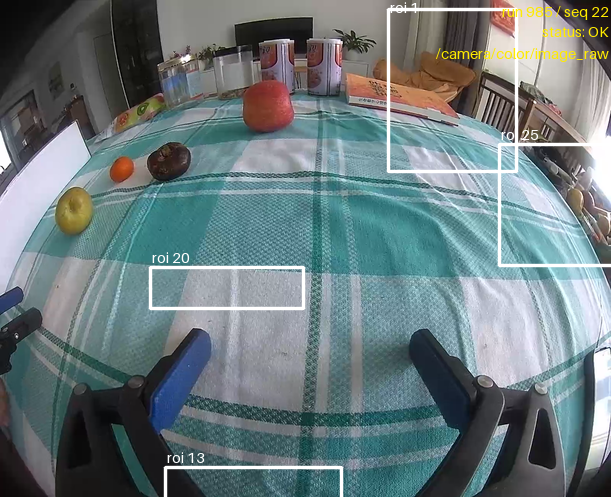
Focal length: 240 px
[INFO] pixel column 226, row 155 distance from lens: 8.5 in
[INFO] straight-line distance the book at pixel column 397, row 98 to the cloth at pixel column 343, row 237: 12.9 in
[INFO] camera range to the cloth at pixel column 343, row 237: 5.9 in
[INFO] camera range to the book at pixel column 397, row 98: 12.0 in
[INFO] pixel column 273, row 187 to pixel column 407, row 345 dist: 5.9 in
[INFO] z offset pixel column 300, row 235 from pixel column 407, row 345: 1.7 in
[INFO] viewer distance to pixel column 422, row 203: 6.7 in
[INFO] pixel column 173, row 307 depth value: 4.7 in
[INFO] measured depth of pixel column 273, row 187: 7.1 in
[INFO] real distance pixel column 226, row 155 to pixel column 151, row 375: 8.5 in
